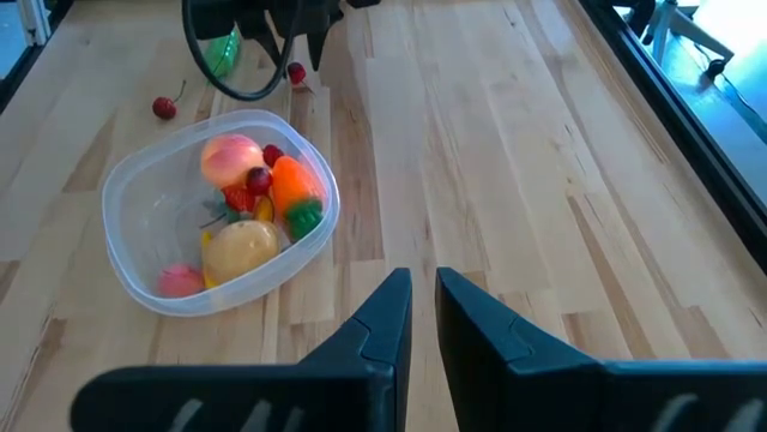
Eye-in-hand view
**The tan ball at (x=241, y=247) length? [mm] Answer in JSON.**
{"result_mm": 58}

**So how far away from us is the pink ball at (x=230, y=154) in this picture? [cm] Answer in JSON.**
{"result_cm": 33.4}

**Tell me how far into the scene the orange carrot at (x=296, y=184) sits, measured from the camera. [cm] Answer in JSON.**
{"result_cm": 33.0}

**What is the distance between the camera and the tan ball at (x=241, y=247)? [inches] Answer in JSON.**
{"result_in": 11.2}

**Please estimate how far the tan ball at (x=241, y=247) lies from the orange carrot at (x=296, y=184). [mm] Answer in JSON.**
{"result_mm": 74}

